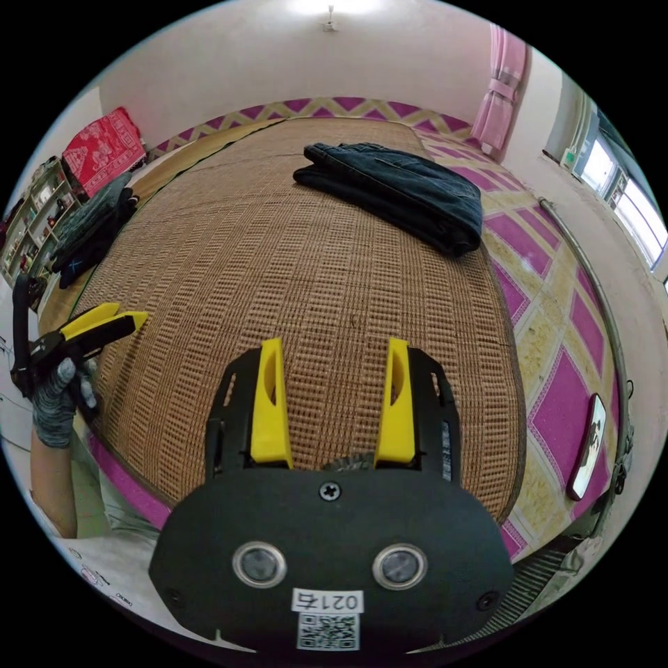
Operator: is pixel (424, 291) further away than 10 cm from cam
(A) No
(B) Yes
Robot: B
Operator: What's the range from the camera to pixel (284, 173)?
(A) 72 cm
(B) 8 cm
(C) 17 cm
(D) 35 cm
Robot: D
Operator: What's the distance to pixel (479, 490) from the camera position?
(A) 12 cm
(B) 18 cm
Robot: A
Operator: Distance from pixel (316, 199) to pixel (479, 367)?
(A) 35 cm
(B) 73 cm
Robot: A
